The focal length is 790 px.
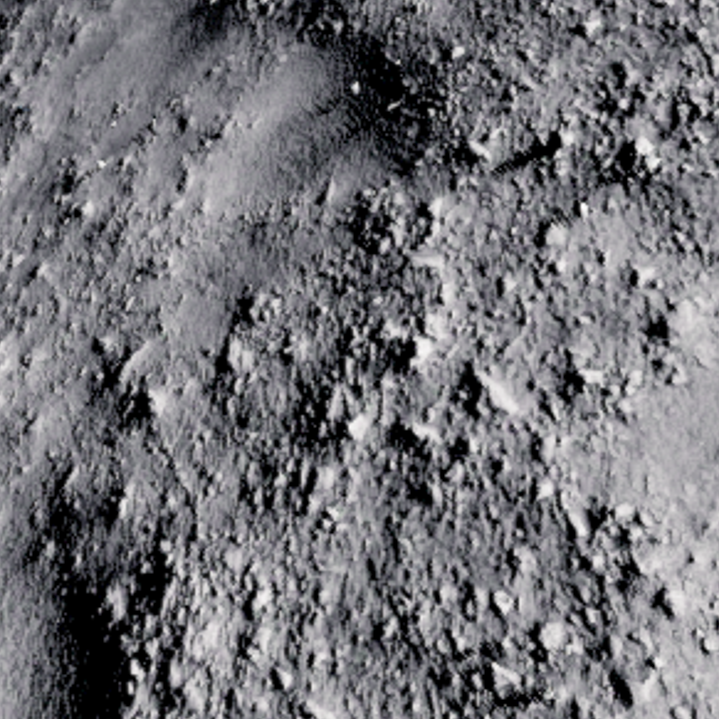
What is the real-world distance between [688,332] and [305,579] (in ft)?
4.05

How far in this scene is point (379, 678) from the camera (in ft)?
6.41

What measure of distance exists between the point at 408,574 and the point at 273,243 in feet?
4.71

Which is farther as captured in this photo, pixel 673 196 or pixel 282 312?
pixel 282 312

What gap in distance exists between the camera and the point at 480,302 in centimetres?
237

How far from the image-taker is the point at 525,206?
2460 mm

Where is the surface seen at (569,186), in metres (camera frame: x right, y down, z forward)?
(0.66, -0.53, 2.41)

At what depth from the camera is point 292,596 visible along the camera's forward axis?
220 cm

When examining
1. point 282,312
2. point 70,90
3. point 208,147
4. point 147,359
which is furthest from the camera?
point 70,90

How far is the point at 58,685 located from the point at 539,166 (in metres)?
2.19

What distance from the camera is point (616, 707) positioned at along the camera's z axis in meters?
1.64

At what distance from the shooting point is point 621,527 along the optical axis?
1.82 meters

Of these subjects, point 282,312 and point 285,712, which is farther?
point 282,312

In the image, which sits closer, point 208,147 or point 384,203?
point 384,203

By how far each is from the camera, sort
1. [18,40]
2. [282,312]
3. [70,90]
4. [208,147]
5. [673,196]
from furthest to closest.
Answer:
[18,40] > [70,90] > [208,147] > [282,312] > [673,196]

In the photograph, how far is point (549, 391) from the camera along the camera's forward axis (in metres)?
2.10

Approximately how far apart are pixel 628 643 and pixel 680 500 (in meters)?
0.35

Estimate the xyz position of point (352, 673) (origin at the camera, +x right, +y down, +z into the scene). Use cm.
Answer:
(-1, 81, 200)

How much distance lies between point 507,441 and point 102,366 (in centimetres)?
174

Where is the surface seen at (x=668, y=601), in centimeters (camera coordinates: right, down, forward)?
(70, 54, 169)

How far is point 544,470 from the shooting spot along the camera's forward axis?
199cm

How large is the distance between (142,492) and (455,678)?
1310 mm

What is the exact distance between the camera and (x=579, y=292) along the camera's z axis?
2204 millimetres
